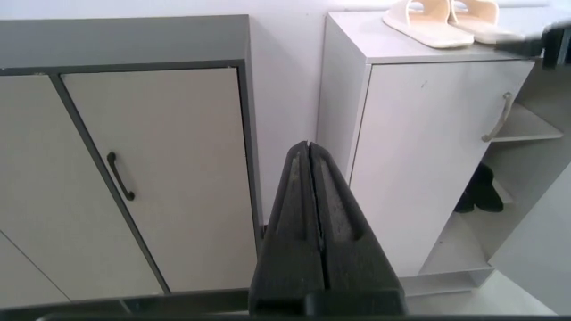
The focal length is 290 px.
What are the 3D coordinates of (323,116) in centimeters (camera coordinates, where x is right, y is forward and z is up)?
(8.5, 63.5, 10.5)

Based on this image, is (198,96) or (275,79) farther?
(275,79)

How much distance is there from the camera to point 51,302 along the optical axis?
65.0cm

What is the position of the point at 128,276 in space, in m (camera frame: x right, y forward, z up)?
(-0.327, 0.609, -0.236)

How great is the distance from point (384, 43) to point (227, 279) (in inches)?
21.95

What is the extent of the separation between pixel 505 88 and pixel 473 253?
1.692ft

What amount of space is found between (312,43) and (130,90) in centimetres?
37.1

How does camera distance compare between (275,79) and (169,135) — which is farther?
(275,79)

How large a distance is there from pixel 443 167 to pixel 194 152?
1.314ft

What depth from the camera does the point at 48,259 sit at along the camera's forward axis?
0.553 m

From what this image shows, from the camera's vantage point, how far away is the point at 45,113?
1.217 feet

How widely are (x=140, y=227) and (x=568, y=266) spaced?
82.5cm

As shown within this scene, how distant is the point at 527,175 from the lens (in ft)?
2.005

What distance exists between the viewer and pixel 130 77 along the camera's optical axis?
13.86 inches

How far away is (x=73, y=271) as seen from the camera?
1.911 feet

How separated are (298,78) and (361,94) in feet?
0.864

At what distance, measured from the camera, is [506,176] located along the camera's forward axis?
66.6 centimetres

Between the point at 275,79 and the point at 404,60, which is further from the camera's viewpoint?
the point at 275,79

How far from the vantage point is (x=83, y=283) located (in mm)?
613

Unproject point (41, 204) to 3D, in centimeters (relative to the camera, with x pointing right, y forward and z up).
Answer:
(-39.1, 46.4, -6.4)

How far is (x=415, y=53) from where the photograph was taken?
1.213ft
